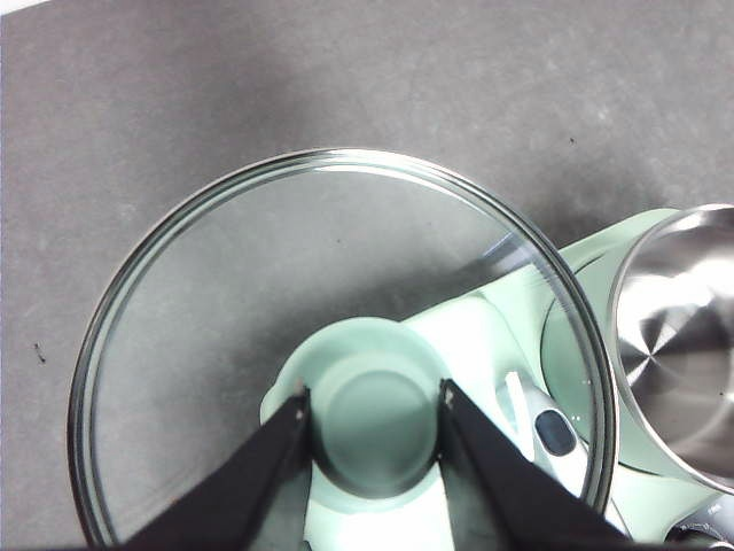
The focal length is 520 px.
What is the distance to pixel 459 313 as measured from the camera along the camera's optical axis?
32.4cm

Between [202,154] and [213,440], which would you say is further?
[202,154]

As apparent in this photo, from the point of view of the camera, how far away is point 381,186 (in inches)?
16.97

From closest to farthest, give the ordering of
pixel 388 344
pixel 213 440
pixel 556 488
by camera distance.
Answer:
pixel 556 488 < pixel 388 344 < pixel 213 440

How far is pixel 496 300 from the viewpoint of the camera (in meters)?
0.358

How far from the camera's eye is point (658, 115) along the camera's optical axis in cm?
46.8

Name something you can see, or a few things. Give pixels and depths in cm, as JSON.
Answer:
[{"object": "lid", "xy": [345, 288], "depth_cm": 41.0}]

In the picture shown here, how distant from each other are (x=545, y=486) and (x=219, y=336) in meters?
0.347

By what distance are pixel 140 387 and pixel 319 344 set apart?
1.016ft

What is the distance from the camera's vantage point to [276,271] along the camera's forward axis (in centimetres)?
40.8

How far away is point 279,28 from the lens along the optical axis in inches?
17.92

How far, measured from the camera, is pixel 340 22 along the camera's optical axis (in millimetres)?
463

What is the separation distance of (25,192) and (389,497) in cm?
41.7

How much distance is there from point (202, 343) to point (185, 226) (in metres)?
0.263

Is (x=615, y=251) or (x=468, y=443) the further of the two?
(x=615, y=251)

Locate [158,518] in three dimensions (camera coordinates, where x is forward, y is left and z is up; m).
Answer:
(0.072, 0.030, -0.034)

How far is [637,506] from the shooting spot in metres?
0.340

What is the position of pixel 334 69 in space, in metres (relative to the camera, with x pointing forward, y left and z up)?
(0.452, 0.036, 0.179)
